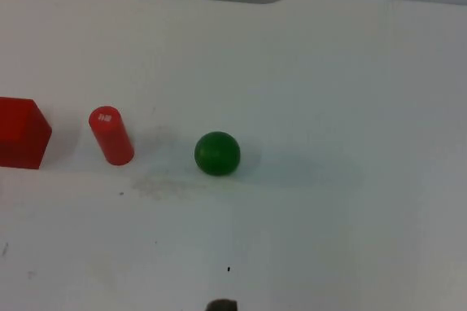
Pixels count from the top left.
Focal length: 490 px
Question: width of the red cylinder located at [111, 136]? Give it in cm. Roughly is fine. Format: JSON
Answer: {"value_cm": 3}

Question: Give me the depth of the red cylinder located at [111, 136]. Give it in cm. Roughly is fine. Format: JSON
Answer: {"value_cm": 45}

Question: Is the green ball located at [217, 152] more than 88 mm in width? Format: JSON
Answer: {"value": false}

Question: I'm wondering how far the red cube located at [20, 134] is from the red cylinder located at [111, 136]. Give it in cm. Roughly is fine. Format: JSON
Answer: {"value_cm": 8}

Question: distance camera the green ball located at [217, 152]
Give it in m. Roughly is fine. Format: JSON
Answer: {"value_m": 0.46}

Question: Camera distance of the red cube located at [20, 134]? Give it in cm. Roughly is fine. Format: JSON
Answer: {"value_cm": 45}

